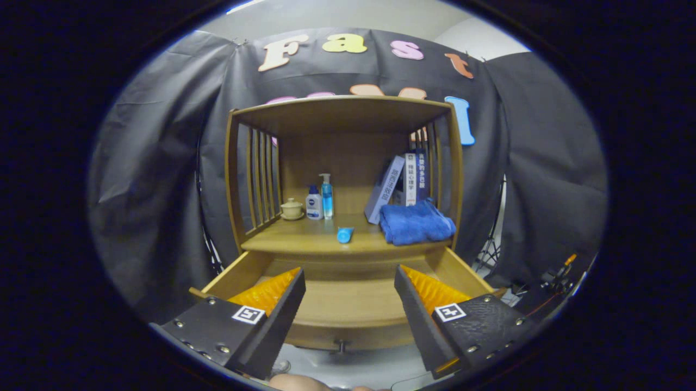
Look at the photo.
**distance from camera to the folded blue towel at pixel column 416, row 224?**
Approx. 38.2 cm

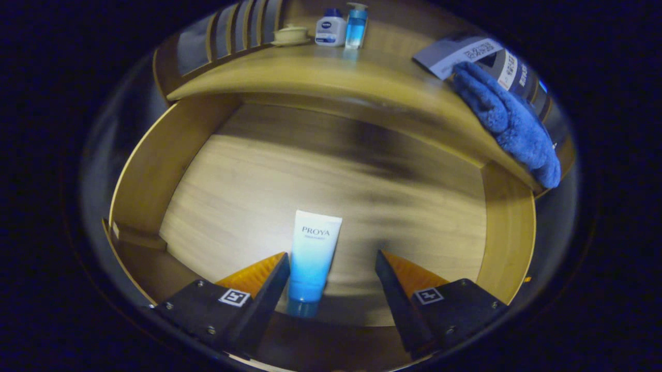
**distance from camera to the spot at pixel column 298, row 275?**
Approx. 13.1 cm

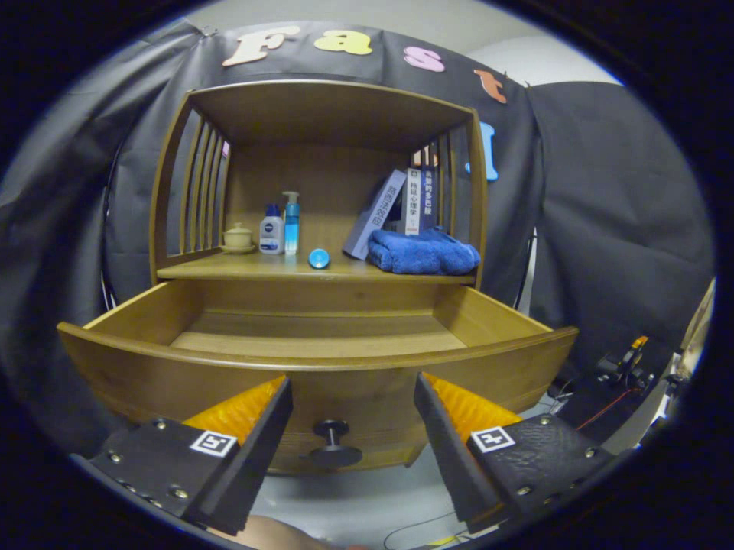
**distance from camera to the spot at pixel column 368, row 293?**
Approx. 49.3 cm

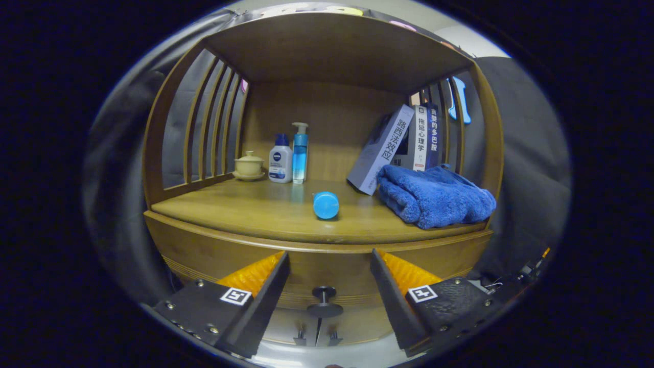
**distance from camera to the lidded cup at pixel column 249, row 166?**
Approx. 38.5 cm

